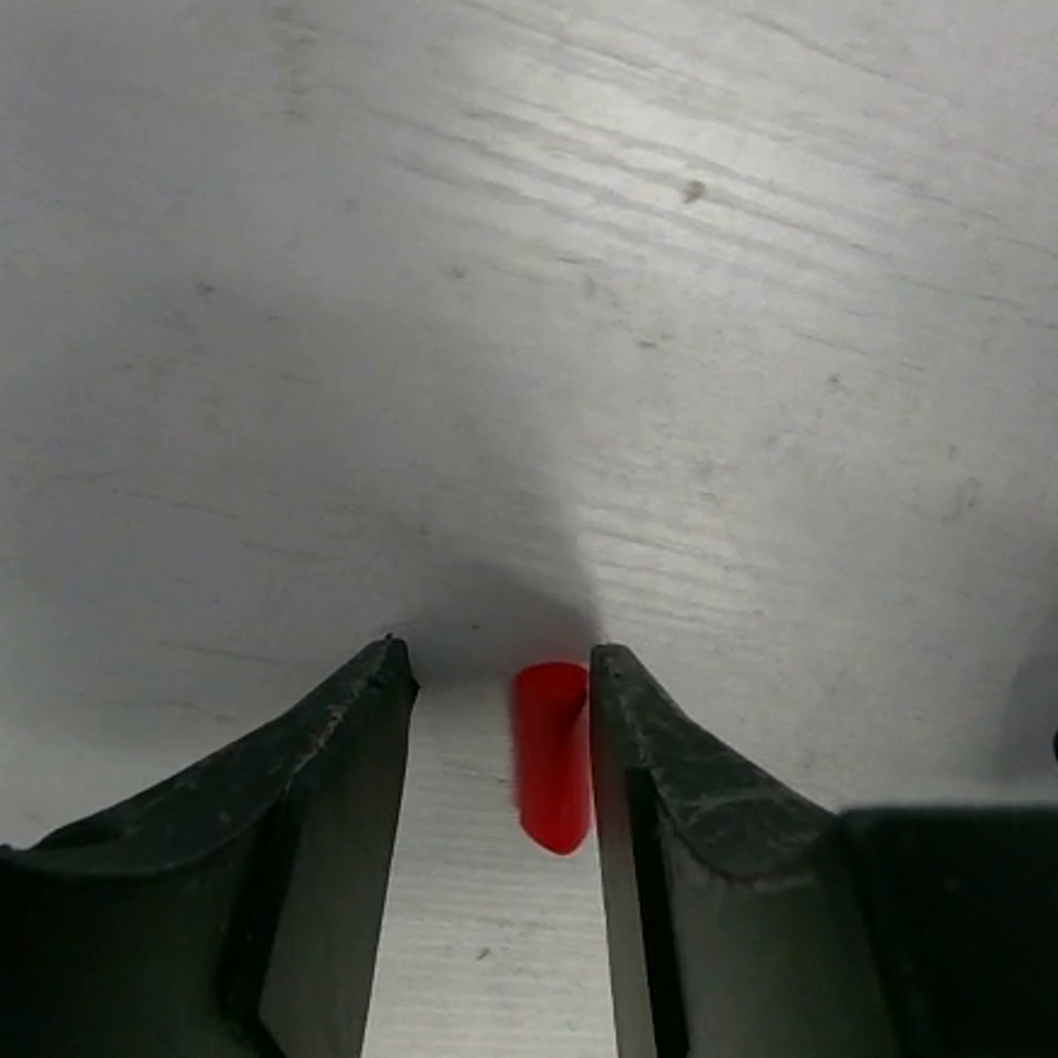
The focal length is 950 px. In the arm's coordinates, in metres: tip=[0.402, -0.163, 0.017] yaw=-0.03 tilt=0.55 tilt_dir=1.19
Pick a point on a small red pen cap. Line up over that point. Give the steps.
Small red pen cap: pixel (544, 692)
Where the gripper would land: (492, 652)
Gap right in the image ≈ 0.008 m
Gap up in the image ≈ -0.007 m
Image right, in the arm's axes = (cos(yaw), sin(yaw)) = (cos(-0.03), sin(-0.03)) = (1.000, -0.030)
Image up, in the arm's axes = (-sin(yaw), cos(yaw)) = (0.030, 1.000)
Move = gap right · image right + gap up · image up = 0.008 · (1.000, -0.030) + (-0.007) · (0.030, 1.000) = (0.008, -0.007) m
Goal = tip + move = (0.402, -0.163) + (0.008, -0.007) = (0.410, -0.170) m
Distance to move = √(0.008² + (-0.007)²) = 0.011 m
Lined up before moving (within 0.02 m)? 0.011 < 0.02, so yes
